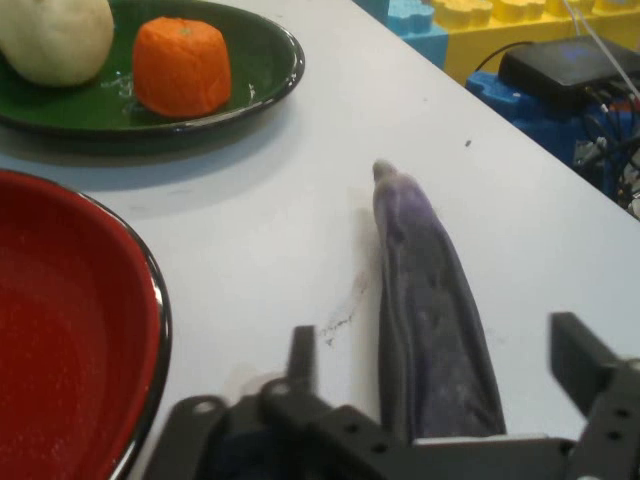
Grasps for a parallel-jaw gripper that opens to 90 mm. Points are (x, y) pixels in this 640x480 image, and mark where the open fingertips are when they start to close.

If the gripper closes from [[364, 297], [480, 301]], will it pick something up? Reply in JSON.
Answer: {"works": true}

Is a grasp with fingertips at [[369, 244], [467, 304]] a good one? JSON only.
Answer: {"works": false, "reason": "too_narrow"}

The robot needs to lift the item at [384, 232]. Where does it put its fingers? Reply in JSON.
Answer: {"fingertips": [[356, 297], [491, 305]]}

